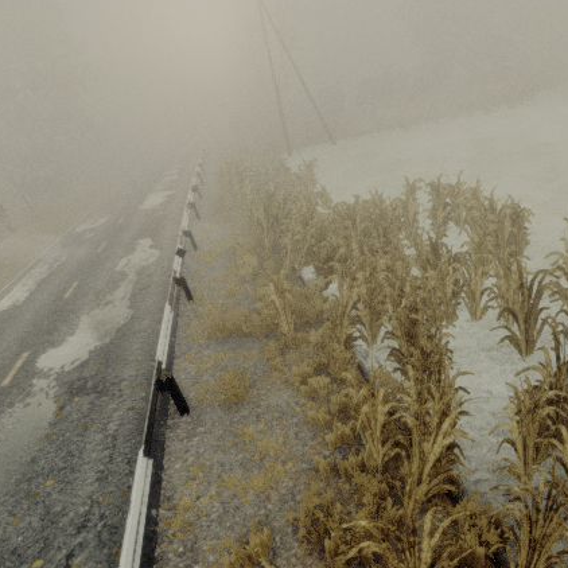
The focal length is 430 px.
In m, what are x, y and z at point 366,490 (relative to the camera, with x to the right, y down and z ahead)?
(1.04, 2.58, 5.25)

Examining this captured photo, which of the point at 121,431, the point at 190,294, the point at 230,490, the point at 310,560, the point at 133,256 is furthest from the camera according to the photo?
the point at 133,256

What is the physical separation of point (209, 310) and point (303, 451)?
6.16 meters

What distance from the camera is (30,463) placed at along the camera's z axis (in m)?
7.82

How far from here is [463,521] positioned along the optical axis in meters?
4.62

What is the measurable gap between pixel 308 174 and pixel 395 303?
1655 cm

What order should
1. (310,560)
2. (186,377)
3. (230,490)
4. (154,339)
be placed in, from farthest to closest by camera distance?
(154,339), (186,377), (230,490), (310,560)

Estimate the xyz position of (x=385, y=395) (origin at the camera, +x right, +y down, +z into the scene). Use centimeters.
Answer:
(166, 180, 678)

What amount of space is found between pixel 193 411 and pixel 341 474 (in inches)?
136

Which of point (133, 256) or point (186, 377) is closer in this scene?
point (186, 377)

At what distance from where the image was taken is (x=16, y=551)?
6205 millimetres

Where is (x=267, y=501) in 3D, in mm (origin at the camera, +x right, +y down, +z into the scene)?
(-205, 2970, 5909)

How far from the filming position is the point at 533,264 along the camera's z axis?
10269mm

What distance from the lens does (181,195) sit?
28407mm

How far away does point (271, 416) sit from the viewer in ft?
24.4

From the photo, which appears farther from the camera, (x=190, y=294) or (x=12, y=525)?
(x=190, y=294)

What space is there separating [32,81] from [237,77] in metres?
24.0

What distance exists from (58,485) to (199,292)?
22.7 feet

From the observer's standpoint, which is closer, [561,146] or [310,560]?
[310,560]

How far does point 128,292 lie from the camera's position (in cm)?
1435
